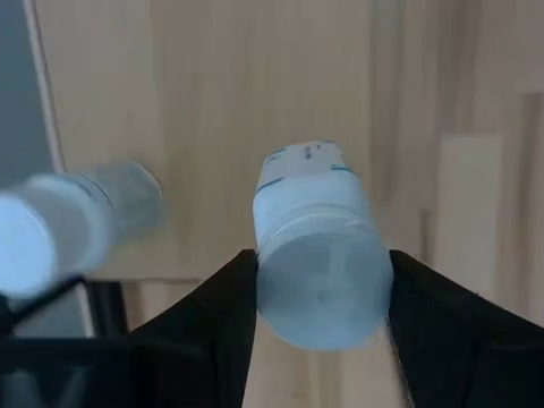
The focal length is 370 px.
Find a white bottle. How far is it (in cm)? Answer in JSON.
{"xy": [326, 270], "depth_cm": 9.5}
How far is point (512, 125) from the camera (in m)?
0.244
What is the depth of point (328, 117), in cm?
21.0
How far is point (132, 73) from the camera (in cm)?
21.6
